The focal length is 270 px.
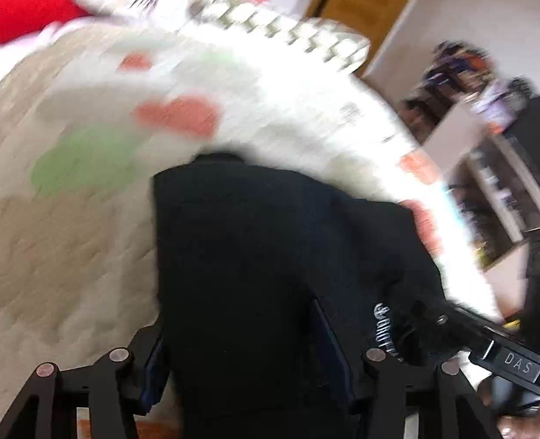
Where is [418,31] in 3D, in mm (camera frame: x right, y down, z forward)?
(1576, -1948, 1948)

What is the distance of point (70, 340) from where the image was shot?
0.100 m

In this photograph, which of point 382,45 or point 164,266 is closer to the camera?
point 164,266

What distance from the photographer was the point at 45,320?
0.098 m

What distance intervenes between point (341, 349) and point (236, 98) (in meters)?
0.296

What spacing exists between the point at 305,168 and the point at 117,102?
201mm

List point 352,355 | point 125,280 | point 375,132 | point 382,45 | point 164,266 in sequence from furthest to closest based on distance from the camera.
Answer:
point 382,45 > point 375,132 > point 125,280 > point 164,266 > point 352,355

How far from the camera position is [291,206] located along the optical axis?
0.149m

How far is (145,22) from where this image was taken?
0.380 metres

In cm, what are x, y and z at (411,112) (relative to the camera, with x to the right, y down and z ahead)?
(121.9, -92.2, 193.9)

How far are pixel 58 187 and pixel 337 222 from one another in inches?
7.68

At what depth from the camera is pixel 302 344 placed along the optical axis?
10.7cm

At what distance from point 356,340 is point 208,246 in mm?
71

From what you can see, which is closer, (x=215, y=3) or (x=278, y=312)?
(x=278, y=312)

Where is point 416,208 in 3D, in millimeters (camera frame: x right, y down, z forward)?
(185, -16, 302)

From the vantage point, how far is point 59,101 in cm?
19.2

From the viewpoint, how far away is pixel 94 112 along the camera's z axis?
0.201 metres

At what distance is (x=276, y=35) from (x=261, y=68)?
0.665 feet

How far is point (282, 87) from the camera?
1.187 ft

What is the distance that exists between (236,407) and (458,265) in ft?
1.068

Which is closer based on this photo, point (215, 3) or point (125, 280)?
point (125, 280)

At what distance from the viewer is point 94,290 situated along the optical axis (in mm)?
121

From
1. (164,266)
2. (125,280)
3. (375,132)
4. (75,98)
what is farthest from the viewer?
(375,132)
